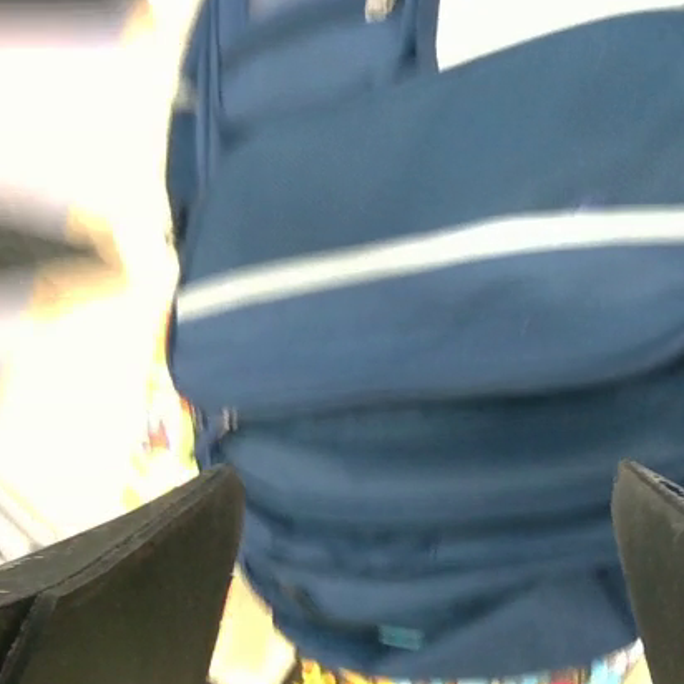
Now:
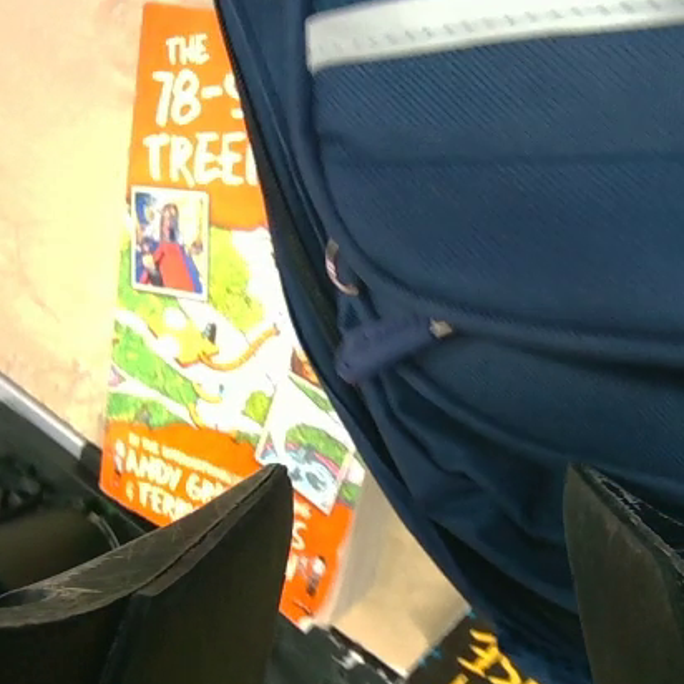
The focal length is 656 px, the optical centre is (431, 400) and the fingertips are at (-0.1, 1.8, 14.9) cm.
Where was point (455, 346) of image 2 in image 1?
[239, 434]
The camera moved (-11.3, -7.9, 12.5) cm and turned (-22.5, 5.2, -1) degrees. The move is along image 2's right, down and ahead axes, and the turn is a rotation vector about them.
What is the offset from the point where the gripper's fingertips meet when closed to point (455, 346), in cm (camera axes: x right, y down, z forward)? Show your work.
Match in image 1: (239, 434)
Lens distortion: small
Corrected for the turn = (239, 434) rotated by (22.5, -5.2, 1) degrees = (159, 159)
Disparity in x = 159 − 455 = -296 px
Pixels from centre = 159 − 431 = -272 px
Depth = (focal length × move right − pixels from centre × move ahead) ÷ disparity = (656 × (-11.3) − (-272) × 12.5) ÷ (-296) = (-7412.8 − (-3400)) ÷ (-296) = -4012.8 ÷ (-296) = 13.6 cm
Right of the camera = (x − centre x) × depth ÷ focal length = (455 − 431) × 13.6 ÷ 656 = 0.5 cm
Down from the camera = (y − centre y) × depth ÷ focal length = (346 − 400) × 13.6 ÷ 656 = -1.1 cm
From the fingertips = (right, down, depth) − fingertips = (0.5, -1.1, 13.6) − (-0.1, 1.8, 14.9) = (0.6, -2.9, -1.3) cm
Would closing now pinch that exact spot? no
